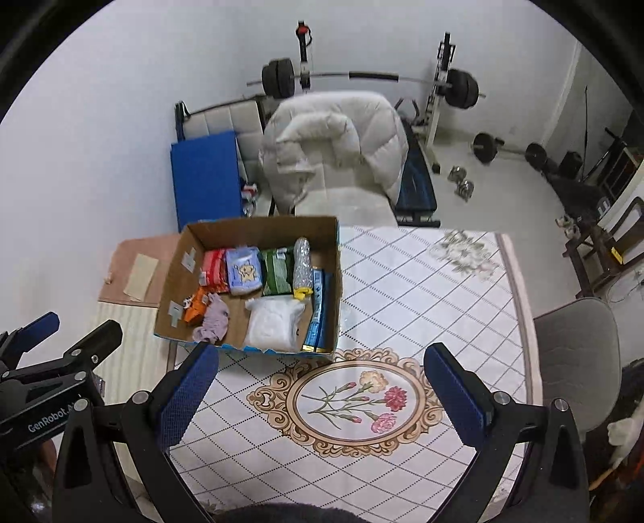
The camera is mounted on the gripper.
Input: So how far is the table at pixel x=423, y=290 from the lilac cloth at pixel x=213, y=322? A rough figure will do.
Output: approx. 0.42 m
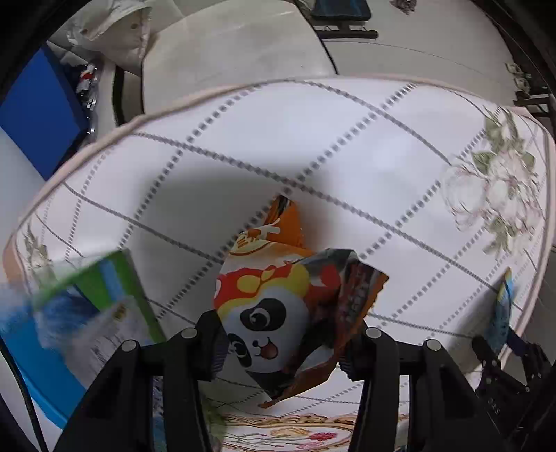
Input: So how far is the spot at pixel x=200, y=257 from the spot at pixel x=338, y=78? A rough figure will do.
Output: approx. 0.13 m
